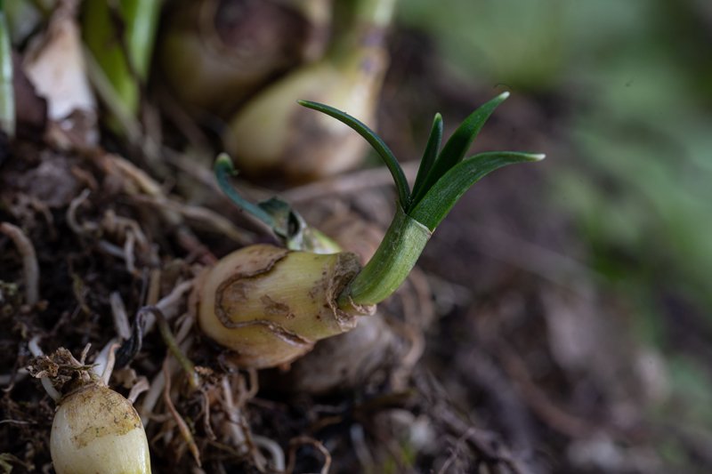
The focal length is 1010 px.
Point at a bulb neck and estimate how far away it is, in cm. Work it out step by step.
Location: (388, 262)
Edge pixels: (347, 306), (419, 222)
Size in pixels = sqrt((419 - 347)**2 + (306 - 222)**2) = 111 px
Physical size ~ 1.8 cm
Depth = focal length * physical size / size in pixels = 1010 * 1.8 / 111 = 16.4 cm
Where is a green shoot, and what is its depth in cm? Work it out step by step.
Location: (424, 197)
Edge pixels: (345, 306), (504, 92)
Size in pixels = sqrt((504 - 345)**2 + (306 - 92)**2) = 267 px
Physical size ~ 4.3 cm
Depth = focal length * physical size / size in pixels = 1010 * 4.3 / 267 = 16.3 cm
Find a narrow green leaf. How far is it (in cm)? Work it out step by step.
Location: (462, 183)
Edge pixels: (412, 217), (542, 155)
Size in pixels = sqrt((542 - 412)**2 + (217 - 155)**2) = 144 px
Physical size ~ 2.3 cm
Depth = focal length * physical size / size in pixels = 1010 * 2.3 / 144 = 16.1 cm
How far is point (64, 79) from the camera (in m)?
0.23
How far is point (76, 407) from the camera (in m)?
0.17
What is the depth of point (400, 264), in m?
0.16
